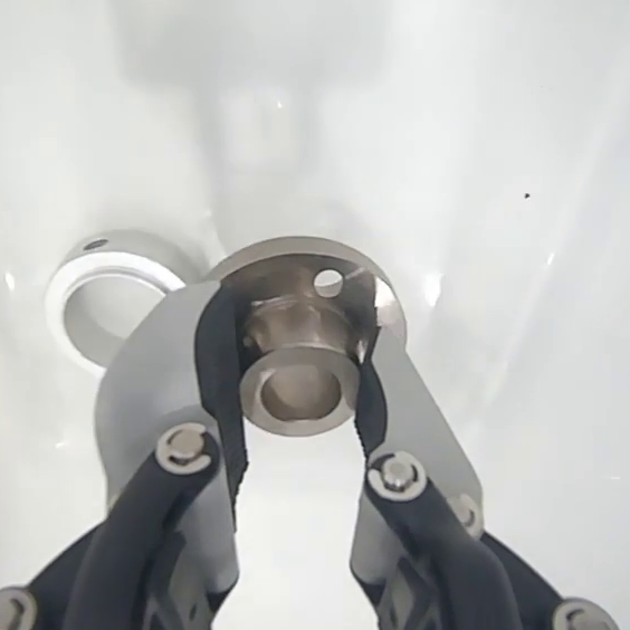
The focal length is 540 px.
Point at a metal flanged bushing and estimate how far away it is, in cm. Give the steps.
Pixel: (309, 301)
Opposite edges: (293, 238), (338, 425)
Apparent span = sqrt((338 - 293)^2 + (425 - 238)^2) = 192 px
True span ≈ 4.9 cm
Distance = focal length * true span / apparent span = 540 * 4.9 / 192 = 13.8 cm
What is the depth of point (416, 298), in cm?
17.5
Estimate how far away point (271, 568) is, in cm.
26.6
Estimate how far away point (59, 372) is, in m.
0.193
